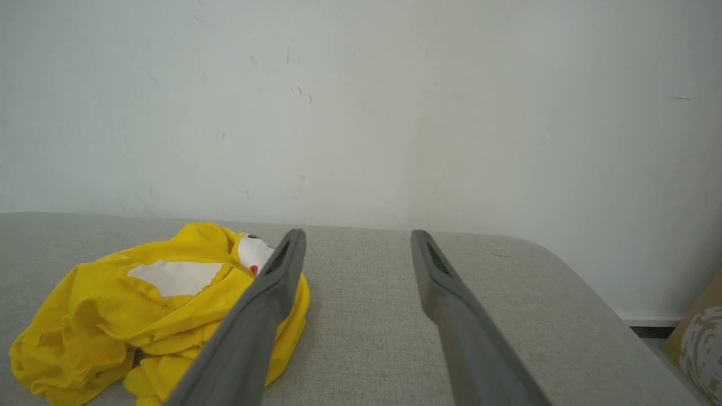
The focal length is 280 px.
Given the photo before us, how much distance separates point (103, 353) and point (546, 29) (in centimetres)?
64.9

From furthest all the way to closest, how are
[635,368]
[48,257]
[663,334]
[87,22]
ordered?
1. [663,334]
2. [87,22]
3. [48,257]
4. [635,368]

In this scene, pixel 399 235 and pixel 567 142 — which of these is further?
pixel 567 142

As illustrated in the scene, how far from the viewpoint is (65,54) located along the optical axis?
1.650 ft

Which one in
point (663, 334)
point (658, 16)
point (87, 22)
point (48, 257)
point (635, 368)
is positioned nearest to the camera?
point (635, 368)

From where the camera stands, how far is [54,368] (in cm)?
18.0

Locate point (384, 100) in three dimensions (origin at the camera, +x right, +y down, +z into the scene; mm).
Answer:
(47, -177, 487)

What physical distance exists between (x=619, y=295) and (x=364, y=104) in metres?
0.717

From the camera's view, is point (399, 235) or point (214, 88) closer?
point (399, 235)

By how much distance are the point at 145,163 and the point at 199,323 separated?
542 millimetres

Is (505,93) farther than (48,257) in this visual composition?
Yes

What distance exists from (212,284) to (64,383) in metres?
0.111

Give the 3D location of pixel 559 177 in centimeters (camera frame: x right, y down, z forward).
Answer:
(37.9, -4.7, 51.6)

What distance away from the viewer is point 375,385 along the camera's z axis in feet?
0.699

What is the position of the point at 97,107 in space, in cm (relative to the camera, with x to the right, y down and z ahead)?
(-52.2, -19.1, 54.3)

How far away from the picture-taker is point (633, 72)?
1.422 ft

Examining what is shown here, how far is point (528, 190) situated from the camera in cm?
53.3

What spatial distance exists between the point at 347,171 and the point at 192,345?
40.2 centimetres

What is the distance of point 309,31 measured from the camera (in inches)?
17.82

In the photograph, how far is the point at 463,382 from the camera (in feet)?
0.195

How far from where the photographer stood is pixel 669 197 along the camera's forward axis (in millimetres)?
512

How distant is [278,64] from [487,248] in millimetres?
453

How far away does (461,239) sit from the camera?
17.15 inches
